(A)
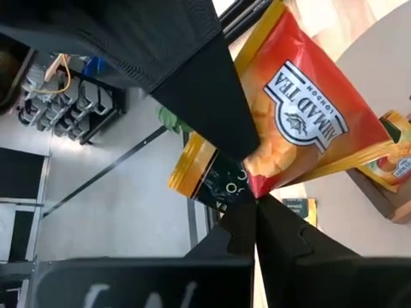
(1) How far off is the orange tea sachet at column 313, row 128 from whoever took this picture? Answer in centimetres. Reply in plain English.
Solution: It's about 8.9 centimetres away.
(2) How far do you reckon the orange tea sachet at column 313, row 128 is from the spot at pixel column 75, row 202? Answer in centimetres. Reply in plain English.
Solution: About 377.8 centimetres.
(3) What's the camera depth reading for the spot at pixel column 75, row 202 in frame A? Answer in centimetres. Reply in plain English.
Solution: About 346.3 centimetres from the camera.
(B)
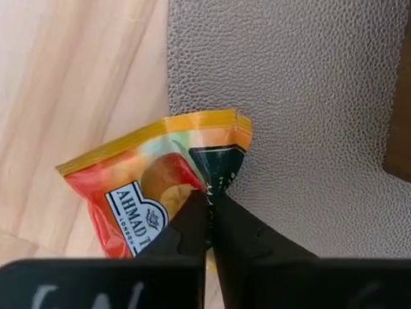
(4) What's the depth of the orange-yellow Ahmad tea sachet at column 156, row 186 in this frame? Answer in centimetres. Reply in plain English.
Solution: About 9.8 centimetres.
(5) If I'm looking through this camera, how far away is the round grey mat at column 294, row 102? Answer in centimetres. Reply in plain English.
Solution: 10.3 centimetres or so.
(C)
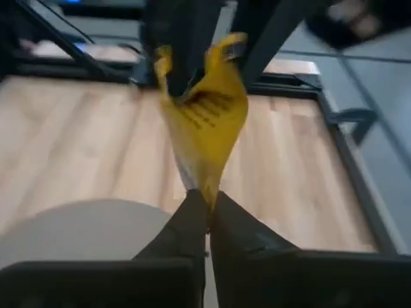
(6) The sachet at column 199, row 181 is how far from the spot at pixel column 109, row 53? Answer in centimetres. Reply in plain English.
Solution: Estimated: 73.5 centimetres.
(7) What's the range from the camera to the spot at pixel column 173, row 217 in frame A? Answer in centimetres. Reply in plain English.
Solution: I'd estimate 199.6 centimetres.
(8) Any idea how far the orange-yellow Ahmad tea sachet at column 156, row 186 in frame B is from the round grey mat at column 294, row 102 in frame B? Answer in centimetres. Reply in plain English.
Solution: It's about 5.8 centimetres.
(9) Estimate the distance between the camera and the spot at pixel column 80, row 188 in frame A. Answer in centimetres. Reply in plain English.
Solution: Somewhere near 345.9 centimetres.
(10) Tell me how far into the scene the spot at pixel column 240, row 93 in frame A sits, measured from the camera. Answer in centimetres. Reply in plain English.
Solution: It's roughly 8.6 centimetres from the lens.
